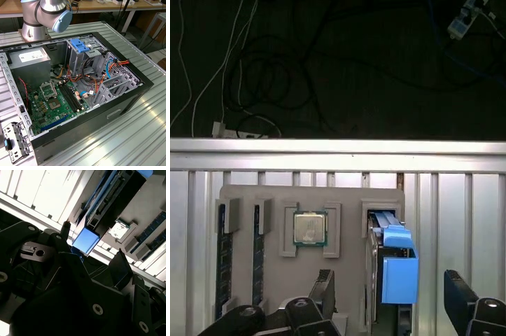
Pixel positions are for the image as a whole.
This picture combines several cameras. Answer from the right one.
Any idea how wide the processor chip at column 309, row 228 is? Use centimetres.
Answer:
about 3.5 centimetres
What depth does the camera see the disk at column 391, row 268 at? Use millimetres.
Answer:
about 158 millimetres
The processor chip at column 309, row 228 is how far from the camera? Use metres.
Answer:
about 0.295 metres
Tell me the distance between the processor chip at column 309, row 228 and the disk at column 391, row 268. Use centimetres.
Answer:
about 15.8 centimetres
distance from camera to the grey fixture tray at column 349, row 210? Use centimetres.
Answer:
about 30.9 centimetres
